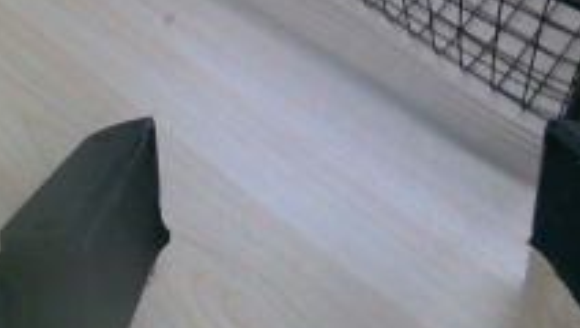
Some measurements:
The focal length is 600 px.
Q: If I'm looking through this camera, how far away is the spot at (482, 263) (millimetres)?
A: I'd estimate 202 millimetres.
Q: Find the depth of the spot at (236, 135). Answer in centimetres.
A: Looks like 24.6 centimetres.
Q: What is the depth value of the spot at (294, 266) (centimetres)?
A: Around 21.9 centimetres.
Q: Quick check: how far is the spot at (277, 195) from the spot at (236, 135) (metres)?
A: Estimated: 0.033 metres.
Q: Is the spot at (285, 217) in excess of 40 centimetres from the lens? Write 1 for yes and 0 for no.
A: 0
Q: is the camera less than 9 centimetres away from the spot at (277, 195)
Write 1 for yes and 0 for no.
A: 0
